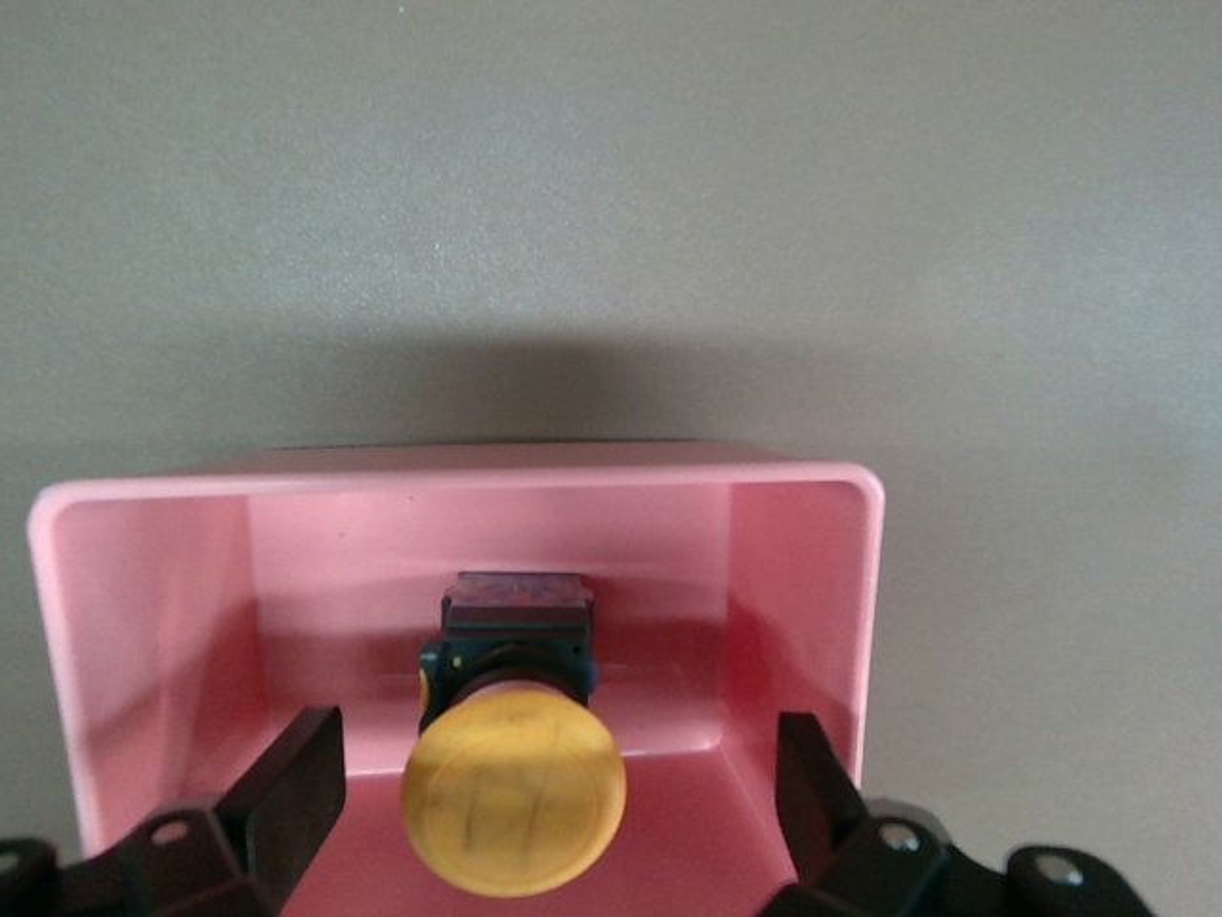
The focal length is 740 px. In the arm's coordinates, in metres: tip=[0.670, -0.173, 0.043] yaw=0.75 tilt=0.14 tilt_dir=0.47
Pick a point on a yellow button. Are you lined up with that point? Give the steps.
Yellow button: pixel (512, 788)
Going straight down, the gripper lands at: (567, 730)
Error right in the image ≈ -0.012 m
Error up in the image ≈ 0.011 m (as if seen from straight overhead; perspective puts the point's pixel below the landing spot)
Image right, in the arm's axes = (cos(yaw), sin(yaw)) = (cos(0.75), sin(0.75)) = (0.732, 0.682)
Image up, in the arm's axes = (-sin(yaw), cos(yaw)) = (-0.682, 0.732)
Move = error right · image right + error up · image up = -0.012 · (0.732, 0.682) + 0.011 · (-0.682, 0.732) = (-0.016, 0.000) m
New position = tip + move = (0.670, -0.173) + (-0.016, 0.000) = (0.654, -0.173) m
Distance to move = √((-0.016)² + 0.000²) = 0.016 m
Lined up (within 0.02 m)? 0.016 < 0.02, so yes
